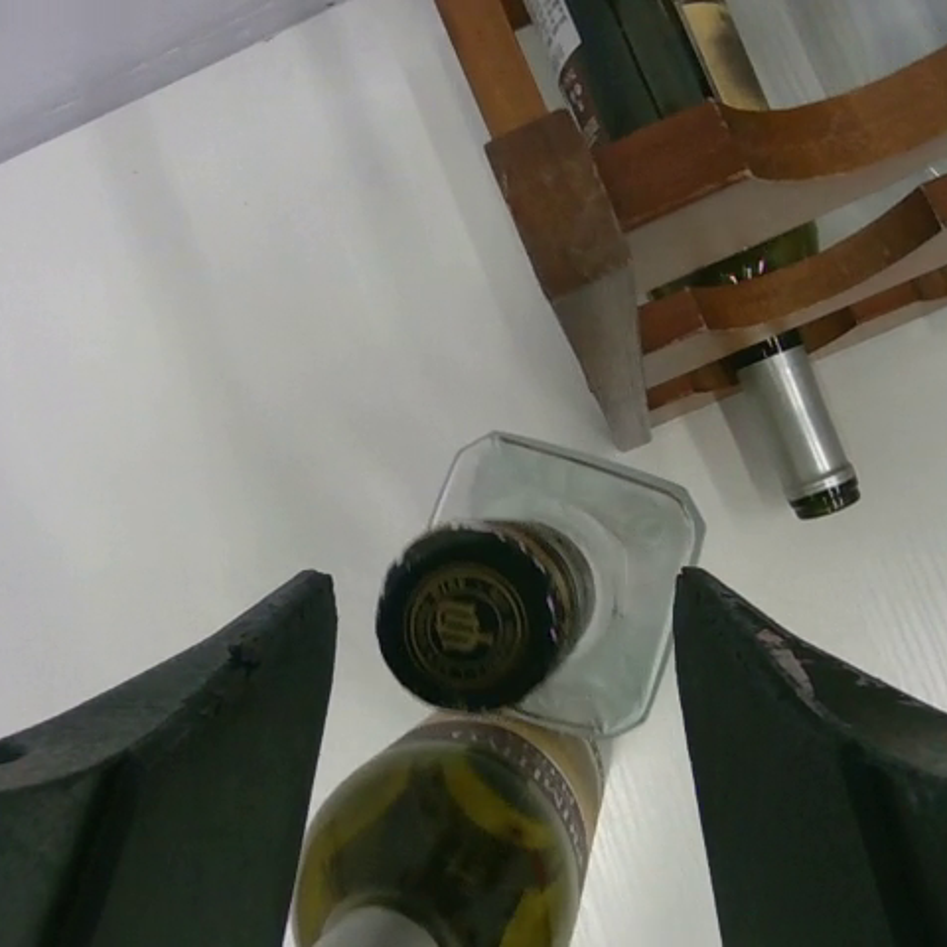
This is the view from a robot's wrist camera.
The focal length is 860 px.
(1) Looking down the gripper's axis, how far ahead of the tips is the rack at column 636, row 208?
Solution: 4.3 cm.
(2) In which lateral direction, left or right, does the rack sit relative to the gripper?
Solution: Right.
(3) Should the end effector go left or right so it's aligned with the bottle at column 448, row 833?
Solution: Left.
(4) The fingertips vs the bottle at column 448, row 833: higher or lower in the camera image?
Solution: Higher.
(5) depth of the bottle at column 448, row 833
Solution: 20.0 cm.
